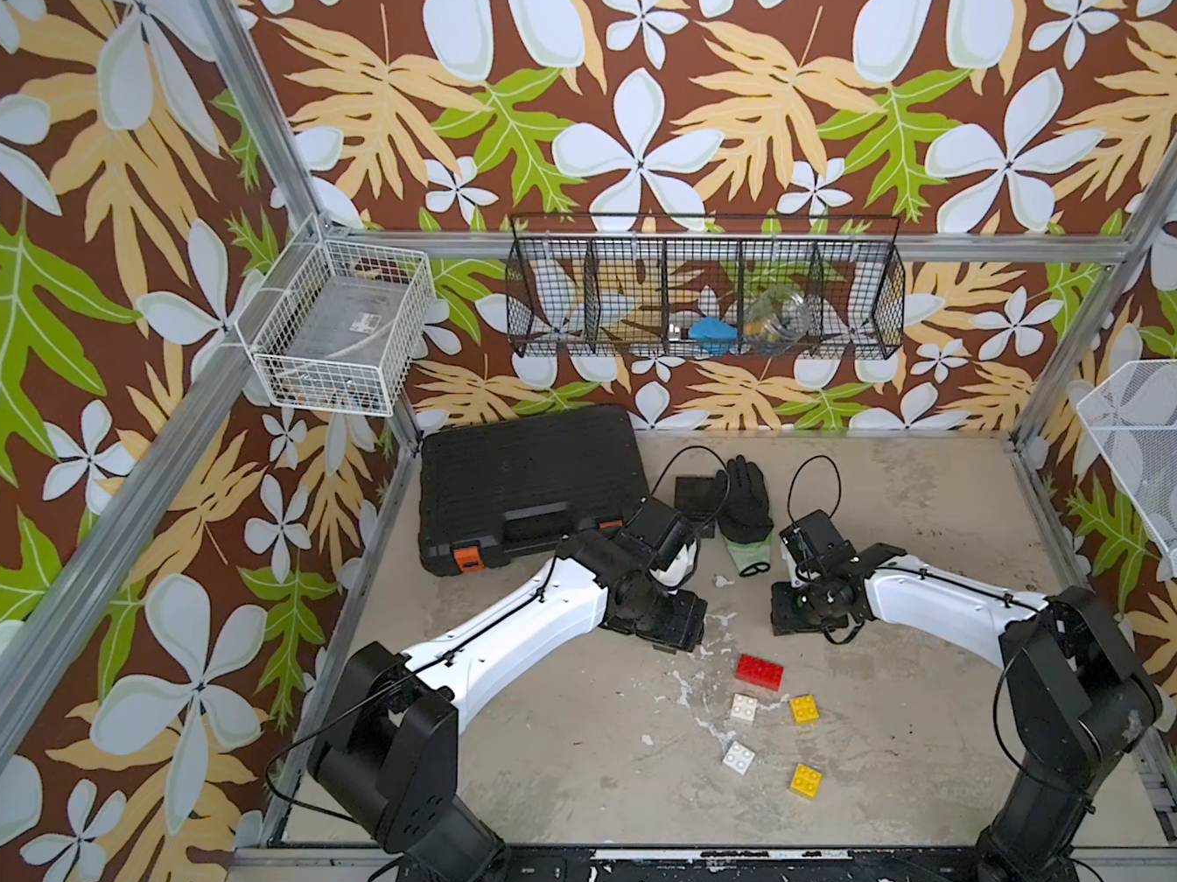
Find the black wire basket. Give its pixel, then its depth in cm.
(606, 285), 98.8 cm
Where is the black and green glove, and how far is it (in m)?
(740, 483), 1.132 m
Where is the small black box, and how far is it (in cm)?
(691, 498), 106.1 cm
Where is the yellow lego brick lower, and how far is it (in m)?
(808, 782), 0.820 m
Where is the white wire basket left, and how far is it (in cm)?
(339, 327), 86.9 cm
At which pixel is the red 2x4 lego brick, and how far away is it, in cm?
(755, 671), 91.1 cm
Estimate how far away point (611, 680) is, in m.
0.923
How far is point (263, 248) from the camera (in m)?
0.837
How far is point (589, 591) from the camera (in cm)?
57.0
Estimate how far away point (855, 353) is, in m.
1.119
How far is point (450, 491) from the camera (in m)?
1.057
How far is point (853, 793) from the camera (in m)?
0.830
